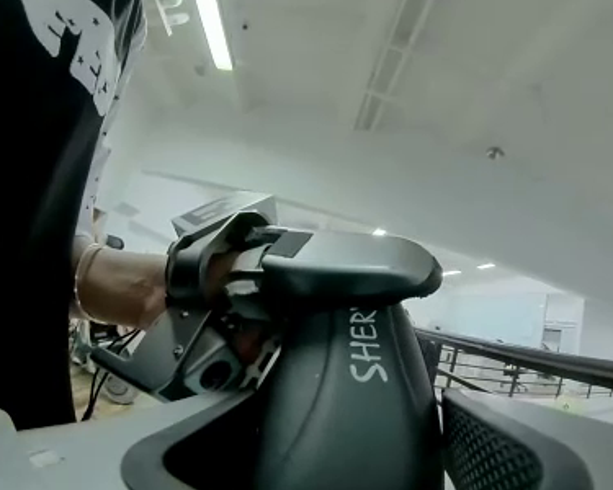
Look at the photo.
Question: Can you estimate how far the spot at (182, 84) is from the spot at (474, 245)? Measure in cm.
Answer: Roughly 489.9 cm in a straight line.

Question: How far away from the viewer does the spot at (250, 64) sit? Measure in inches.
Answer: Its depth is about 107.4 in.

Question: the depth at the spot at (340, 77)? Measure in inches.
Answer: It's roughly 102.5 in from the lens.

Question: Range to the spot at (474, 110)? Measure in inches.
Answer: It's about 92.7 in away.

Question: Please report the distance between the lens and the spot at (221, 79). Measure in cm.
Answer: That's 294.4 cm.

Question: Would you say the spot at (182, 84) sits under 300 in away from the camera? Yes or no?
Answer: yes

